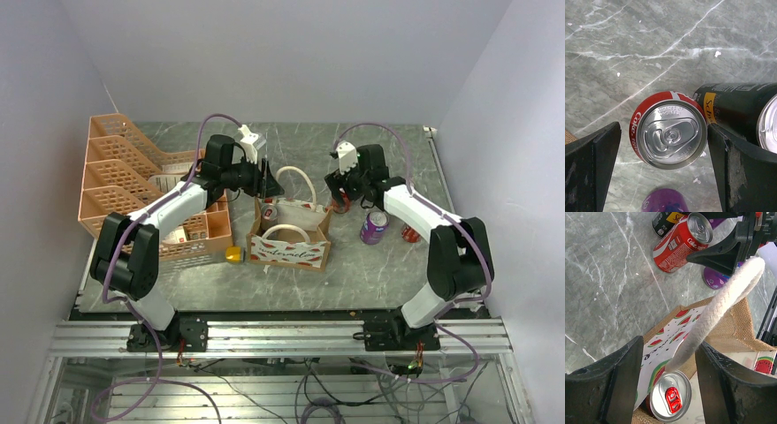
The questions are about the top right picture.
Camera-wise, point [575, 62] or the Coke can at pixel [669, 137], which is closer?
The Coke can at pixel [669, 137].

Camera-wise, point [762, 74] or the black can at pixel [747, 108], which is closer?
The black can at pixel [747, 108].

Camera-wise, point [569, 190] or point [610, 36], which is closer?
Point [569, 190].

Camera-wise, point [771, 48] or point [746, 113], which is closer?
Point [746, 113].

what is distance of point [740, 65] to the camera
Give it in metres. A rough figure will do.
0.25 meters.

